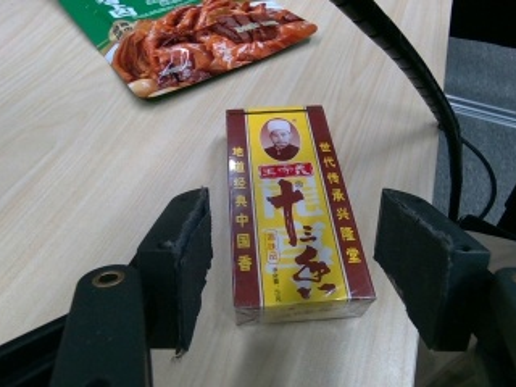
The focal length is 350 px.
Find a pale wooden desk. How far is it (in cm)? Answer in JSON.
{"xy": [26, 153], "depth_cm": 21.5}
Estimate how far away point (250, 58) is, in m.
0.268
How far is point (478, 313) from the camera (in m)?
0.072
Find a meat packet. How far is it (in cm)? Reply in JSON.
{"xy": [199, 36], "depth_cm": 27.5}
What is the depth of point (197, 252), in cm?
8.5
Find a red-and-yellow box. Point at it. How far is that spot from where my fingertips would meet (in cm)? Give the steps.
Where the fingertips would meet: at (294, 217), depth ≈ 11.4 cm
Red-and-yellow box: at (294, 215), depth ≈ 16.4 cm
Ahead = object depth − fingertip depth = 16.4 − 11.4 = 5.0 cm
Right of the fingertips ≈ 0.4 cm
Down from the fingertips ≈ 0.3 cm
Distance = √(ahead² + right² + down²) = √(5.0² + 0.4² + 0.3²) = 5.0 cm
